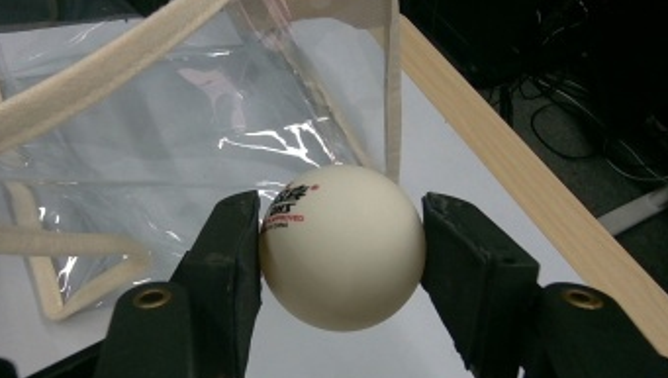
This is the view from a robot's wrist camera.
camera to the spot at pixel 529,69 distance pls ~1.676 m
What is the depth value of the white table tennis ball located at 343,247? ~0.084 m
Are the camera and the spot at pixel 461,183 separated by more than 0.16 m? Answer yes or no. yes
how much further is the spot at pixel 255,136 than the spot at pixel 4,302 from the cam ~0.123 m
